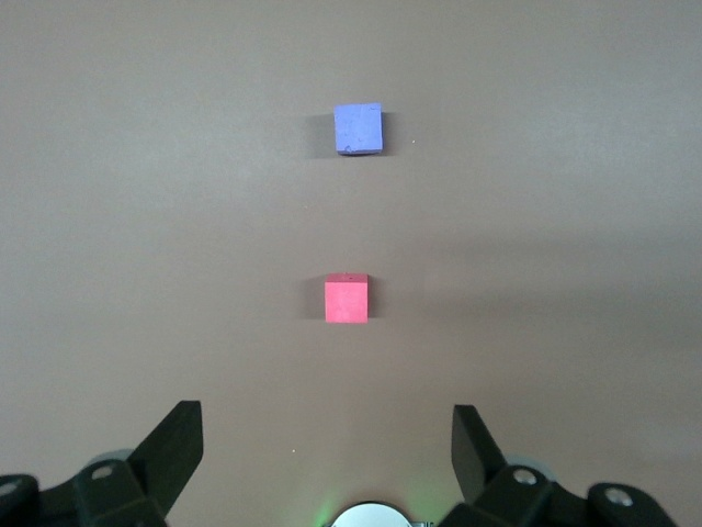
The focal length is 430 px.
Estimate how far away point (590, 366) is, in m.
0.675
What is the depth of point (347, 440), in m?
0.706
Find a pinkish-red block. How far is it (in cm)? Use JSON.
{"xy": [344, 288], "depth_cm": 60.0}
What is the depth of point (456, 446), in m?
0.145
